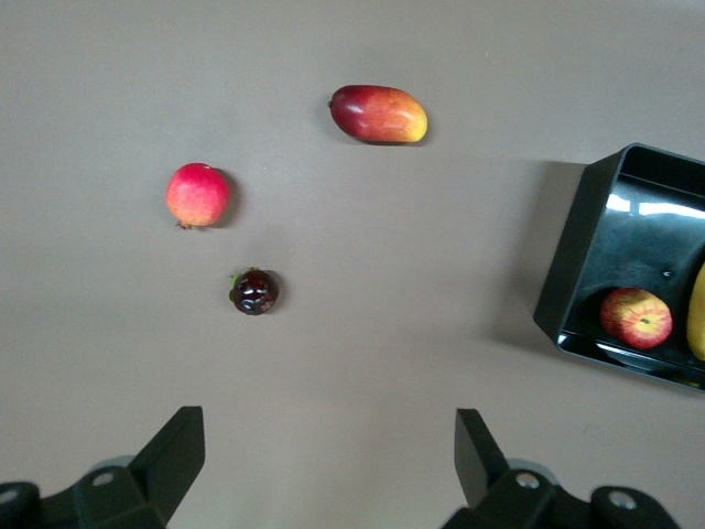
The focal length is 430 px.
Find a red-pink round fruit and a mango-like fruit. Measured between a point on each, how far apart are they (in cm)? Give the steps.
Red-pink round fruit: at (199, 190), depth ~ 51.5 cm
Mango-like fruit: at (370, 112), depth ~ 50.2 cm
Offset across the image ~ 22.4 cm
Depth offset = 51.5 - 50.2 = 1.3 cm
Straight-line distance = sqrt(offset across the image**2 + depth offset**2) = sqrt(22.4**2 + 1.3**2) = 22.4 cm
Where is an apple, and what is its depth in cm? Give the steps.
Position in the image: (635, 314)
Edges: (624, 342), (649, 292)
Span in pixels = sqrt((649 - 624)**2 + (342 - 292)**2) = 56 px
Actual span ~ 6.9 cm
Distance = focal length * actual span / span in pixels = 430 * 6.9 / 56 = 53.0 cm
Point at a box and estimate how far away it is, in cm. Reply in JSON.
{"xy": [635, 223], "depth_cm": 56.0}
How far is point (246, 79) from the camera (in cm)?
55.8
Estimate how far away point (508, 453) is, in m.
0.61
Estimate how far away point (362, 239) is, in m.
0.58
